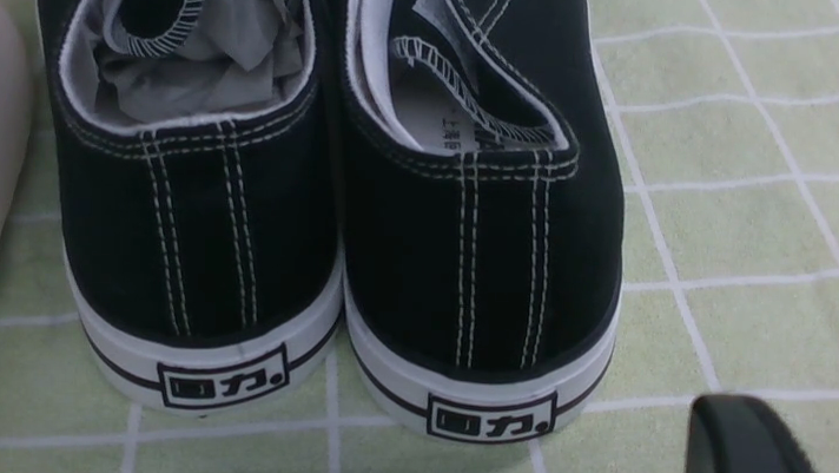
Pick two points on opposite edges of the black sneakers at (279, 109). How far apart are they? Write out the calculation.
Physical size ≈ 11.5 cm
Edges: (50, 94), (606, 131)
Size in pixels = √((606 − 50)² + (131 − 94)²) = 557 px
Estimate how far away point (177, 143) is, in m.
0.208
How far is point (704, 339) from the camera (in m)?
0.279
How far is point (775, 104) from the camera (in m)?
0.352
